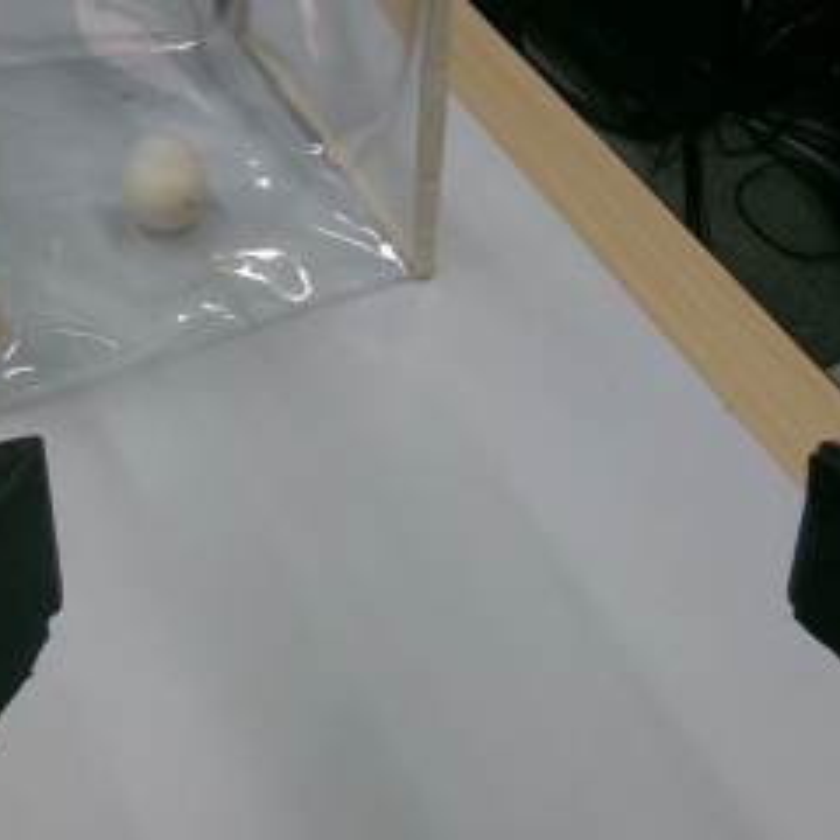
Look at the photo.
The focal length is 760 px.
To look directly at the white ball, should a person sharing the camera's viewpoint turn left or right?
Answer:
left
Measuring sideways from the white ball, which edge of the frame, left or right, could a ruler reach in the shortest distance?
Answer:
left
